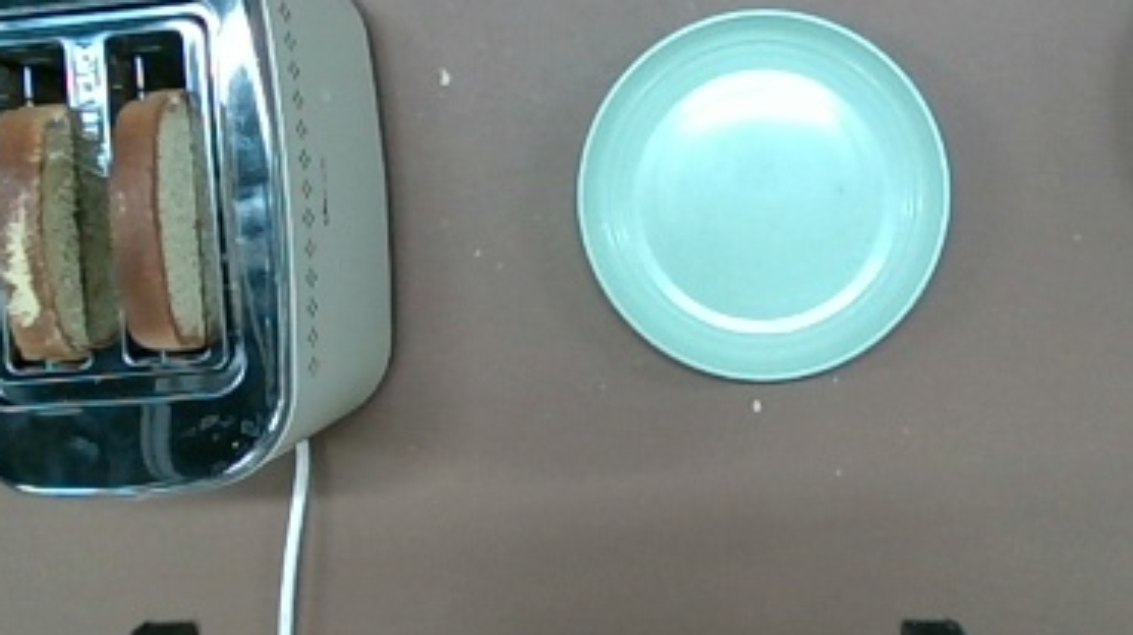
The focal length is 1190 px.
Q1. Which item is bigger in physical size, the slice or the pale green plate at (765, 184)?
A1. the pale green plate

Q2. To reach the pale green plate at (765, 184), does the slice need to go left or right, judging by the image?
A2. right

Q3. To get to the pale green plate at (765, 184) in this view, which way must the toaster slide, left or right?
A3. right

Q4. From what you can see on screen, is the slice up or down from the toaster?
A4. down

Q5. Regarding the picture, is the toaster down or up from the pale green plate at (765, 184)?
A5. up

